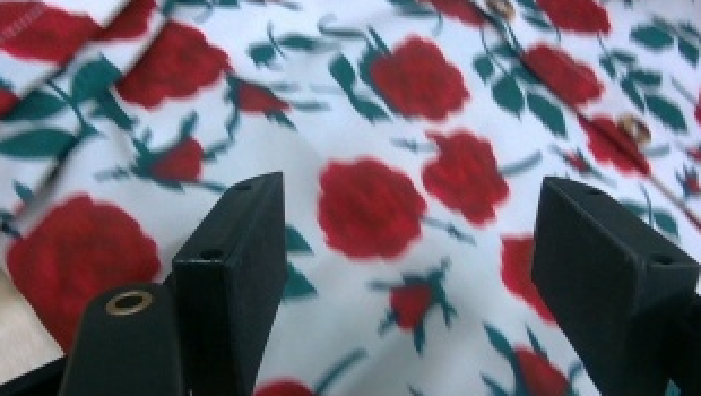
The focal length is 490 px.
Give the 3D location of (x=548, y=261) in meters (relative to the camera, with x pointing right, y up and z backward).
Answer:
(0.038, -0.012, -0.092)

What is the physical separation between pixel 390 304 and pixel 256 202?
0.186 ft

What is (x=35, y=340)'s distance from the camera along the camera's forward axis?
4.20 inches

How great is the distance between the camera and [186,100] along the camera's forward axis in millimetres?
146

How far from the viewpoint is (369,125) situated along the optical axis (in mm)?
153

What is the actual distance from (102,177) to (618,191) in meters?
0.15

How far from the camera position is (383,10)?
0.18 meters

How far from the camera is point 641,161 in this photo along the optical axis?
0.17m

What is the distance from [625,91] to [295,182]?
0.14 meters

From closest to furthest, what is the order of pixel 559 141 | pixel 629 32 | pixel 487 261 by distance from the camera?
pixel 487 261 < pixel 559 141 < pixel 629 32

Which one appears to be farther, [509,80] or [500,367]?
[509,80]

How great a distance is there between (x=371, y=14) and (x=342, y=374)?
127mm

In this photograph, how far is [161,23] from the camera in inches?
6.28

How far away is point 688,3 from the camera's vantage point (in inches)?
9.04

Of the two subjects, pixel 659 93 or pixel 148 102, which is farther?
pixel 659 93

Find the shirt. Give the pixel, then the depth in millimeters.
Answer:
[453, 84], 169 millimeters

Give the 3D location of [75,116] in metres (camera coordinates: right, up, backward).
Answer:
(-0.075, 0.022, -0.136)

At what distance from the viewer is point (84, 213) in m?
0.12
